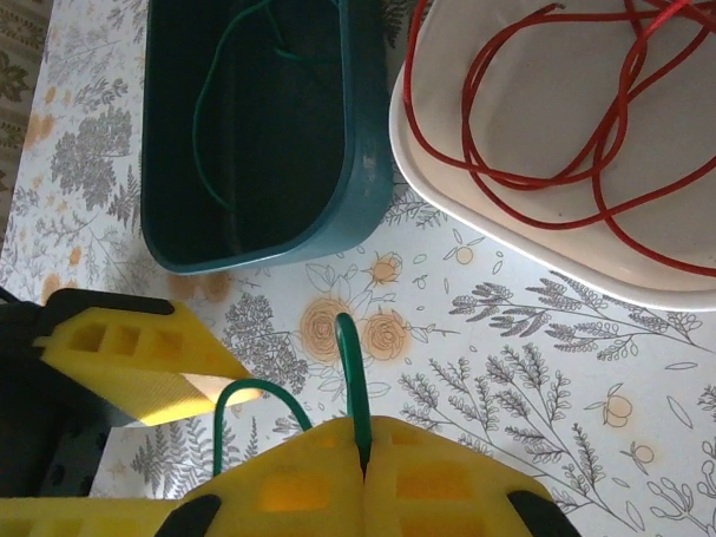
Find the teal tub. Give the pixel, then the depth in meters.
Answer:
(372, 125), 0.229 meters

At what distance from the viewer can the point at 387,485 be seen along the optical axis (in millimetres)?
65

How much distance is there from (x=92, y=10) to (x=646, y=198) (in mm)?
583

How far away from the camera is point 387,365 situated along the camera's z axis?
0.261 meters

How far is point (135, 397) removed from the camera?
0.504 ft

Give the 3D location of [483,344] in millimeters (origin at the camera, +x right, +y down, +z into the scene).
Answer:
(63, 38, 234)

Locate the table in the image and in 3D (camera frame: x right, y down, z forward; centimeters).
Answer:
[507, 374], at (7.3, 5.2, 22.6)

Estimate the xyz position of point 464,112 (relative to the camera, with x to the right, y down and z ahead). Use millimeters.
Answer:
(53, -78, 230)

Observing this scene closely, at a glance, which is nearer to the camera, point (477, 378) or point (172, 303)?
point (172, 303)

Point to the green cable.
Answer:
(350, 366)

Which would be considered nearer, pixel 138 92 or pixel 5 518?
pixel 5 518

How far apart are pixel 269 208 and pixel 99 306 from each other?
0.598 feet

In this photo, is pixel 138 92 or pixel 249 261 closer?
pixel 249 261

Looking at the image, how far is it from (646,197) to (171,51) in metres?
0.311

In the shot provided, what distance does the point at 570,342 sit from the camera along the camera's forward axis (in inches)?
8.36

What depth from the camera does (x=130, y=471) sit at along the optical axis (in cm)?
37.3

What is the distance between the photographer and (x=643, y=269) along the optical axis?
7.80 inches

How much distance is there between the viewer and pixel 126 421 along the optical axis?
0.568 ft

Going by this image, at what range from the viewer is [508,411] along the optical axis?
8.79 inches

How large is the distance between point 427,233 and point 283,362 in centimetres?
12.7
